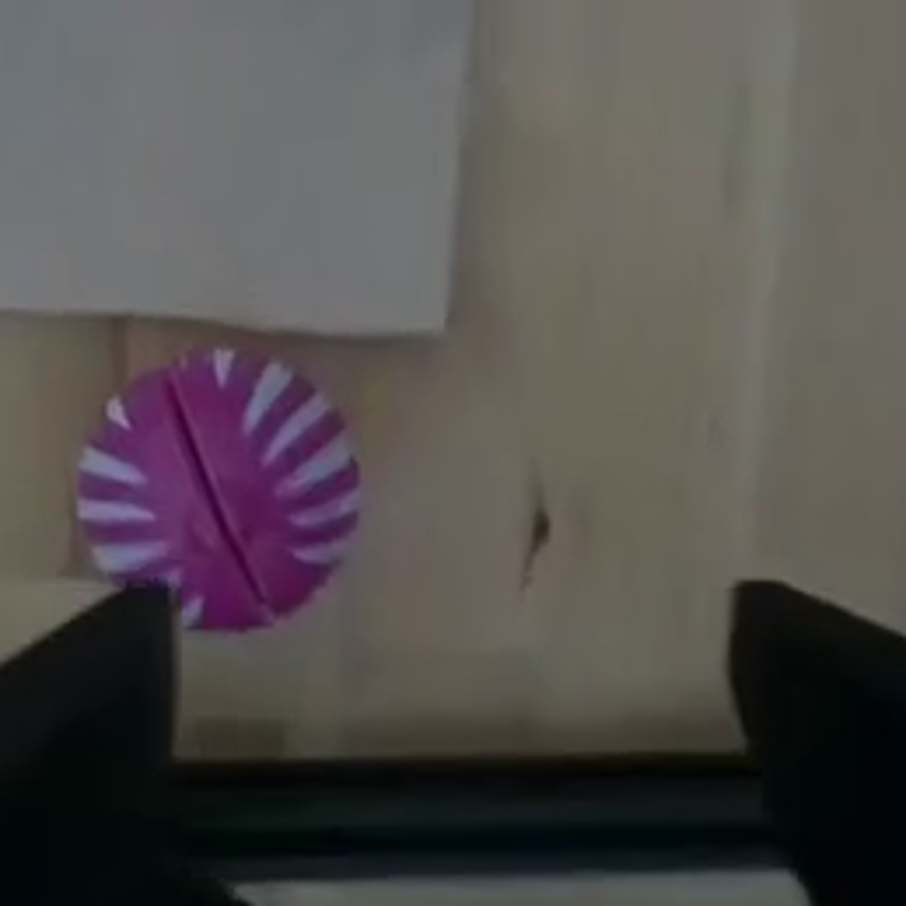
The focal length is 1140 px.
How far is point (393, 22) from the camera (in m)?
0.225
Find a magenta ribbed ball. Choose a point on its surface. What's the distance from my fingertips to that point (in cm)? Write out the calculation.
Where the fingertips would meet: at (462, 642), depth ≈ 11.0 cm
Magenta ribbed ball: at (218, 487), depth ≈ 20.6 cm
Ahead = object depth - fingertip depth = 20.6 - 11.0 = 9.6 cm
Right of the fingertips ≈ -3.5 cm
Down from the fingertips ≈ -1.1 cm
Straight-line distance = √(ahead² + right² + down²) = √(9.6² + (-3.5)² + (-1.1)²) = 10.3 cm
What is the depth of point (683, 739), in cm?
26.5
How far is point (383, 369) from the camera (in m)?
0.242
